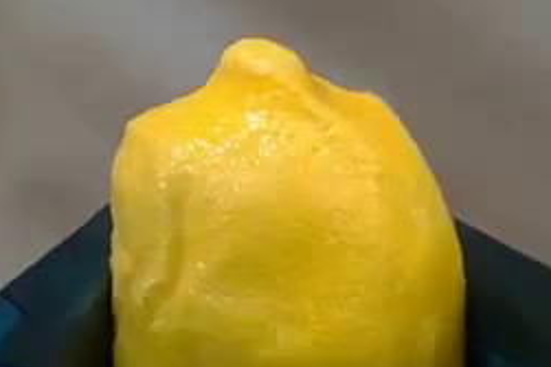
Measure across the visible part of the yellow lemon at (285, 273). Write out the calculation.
True span ≈ 3.9 cm
Opposite edges: (113, 273), (462, 273)
Span in the image = 462 - 113 = 349 px
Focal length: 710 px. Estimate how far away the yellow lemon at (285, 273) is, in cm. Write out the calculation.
Depth = focal length · true span / span in the image = 710 · 3.9 / 349 = 7.9 cm
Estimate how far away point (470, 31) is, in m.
0.22
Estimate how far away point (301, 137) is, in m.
0.08
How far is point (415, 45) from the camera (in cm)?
22.8
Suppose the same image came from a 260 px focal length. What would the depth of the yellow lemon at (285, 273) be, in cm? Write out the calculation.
Depth = focal length · true span / span in the image = 260 · 3.9 / 349 = 2.9 cm
